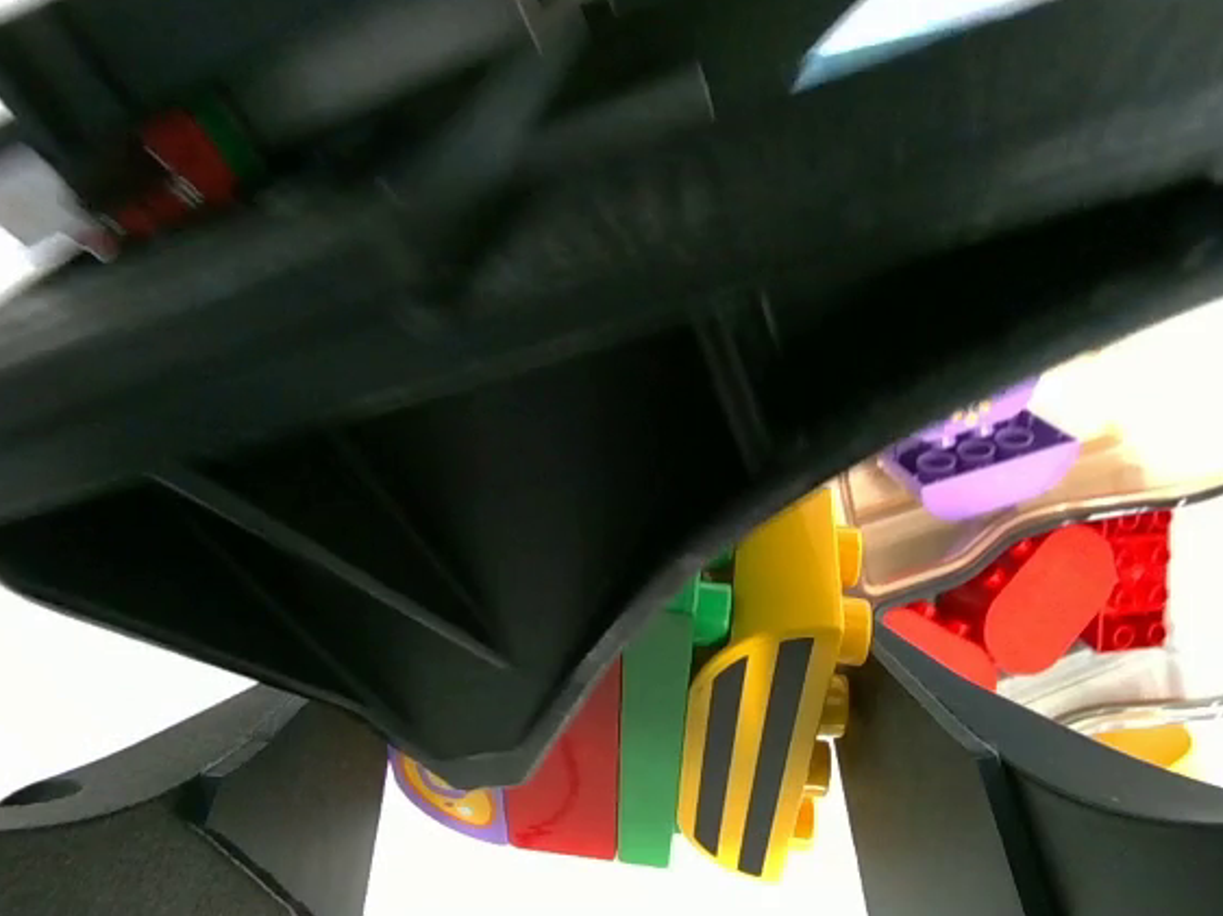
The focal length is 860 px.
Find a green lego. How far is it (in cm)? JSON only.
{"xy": [693, 621], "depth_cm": 11.0}
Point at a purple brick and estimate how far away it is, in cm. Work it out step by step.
Position in the image: (973, 477)
Opposite edges: (905, 486), (1079, 445)
Size in pixels = √((1079 − 905)² + (486 − 445)²) = 179 px
Actual size ≈ 6.4 cm
Depth = focal length × actual size / size in pixels = 860 × 6.4 / 179 = 30.7 cm
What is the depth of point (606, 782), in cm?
13.0
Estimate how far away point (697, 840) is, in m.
0.14
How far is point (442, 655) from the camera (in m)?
0.10
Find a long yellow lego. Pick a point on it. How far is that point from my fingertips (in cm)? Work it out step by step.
Where the fingertips would meet: at (613, 624), depth ≈ 14.9 cm
Long yellow lego: at (771, 695), depth ≈ 11.6 cm
Forward = object depth − fingertip depth = 11.6 − 14.9 = -3.3 cm
Right of the fingertips ≈ 2.2 cm
Down from the fingertips ≈ 0.5 cm
Straight-line distance = √(forward² + right² + down²) = √((-3.3)² + 2.2² + 0.5²) = 4.0 cm
